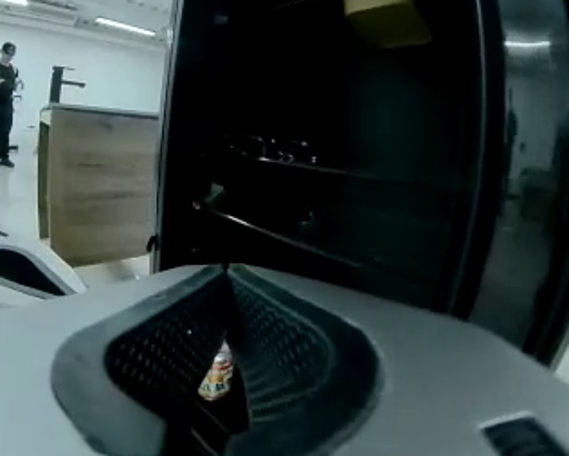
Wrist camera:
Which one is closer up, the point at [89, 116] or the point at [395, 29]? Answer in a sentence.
The point at [395, 29] is closer to the camera.

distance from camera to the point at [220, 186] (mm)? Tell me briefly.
Somewhere near 388 millimeters.

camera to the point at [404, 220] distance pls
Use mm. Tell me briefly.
Depth: 429 millimeters.

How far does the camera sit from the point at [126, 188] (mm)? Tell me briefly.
876 millimeters from the camera.

